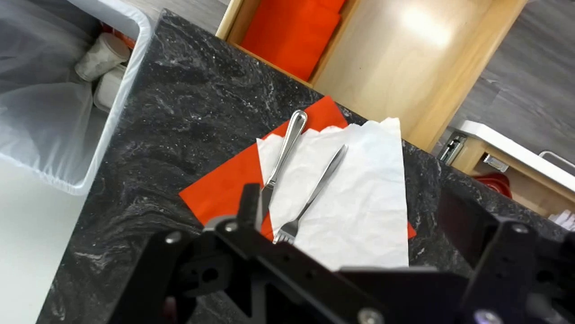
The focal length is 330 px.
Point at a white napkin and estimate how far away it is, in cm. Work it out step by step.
Location: (352, 234)
Edges: (271, 201), (404, 191)
Span in pixels = sqrt((404 - 271)^2 + (201 - 191)^2) = 133 px
Actual span: about 18.9 cm
Distance from the camera = focal length * actual span / span in pixels = 330 * 18.9 / 133 = 46.9 cm
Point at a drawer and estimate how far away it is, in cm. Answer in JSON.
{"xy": [410, 50], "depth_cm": 56.8}
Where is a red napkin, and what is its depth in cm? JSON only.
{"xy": [210, 197], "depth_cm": 46.9}
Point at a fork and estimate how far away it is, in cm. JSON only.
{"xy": [288, 231], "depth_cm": 47.5}
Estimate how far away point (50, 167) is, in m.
0.638
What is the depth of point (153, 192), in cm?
46.9
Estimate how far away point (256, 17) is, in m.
0.542
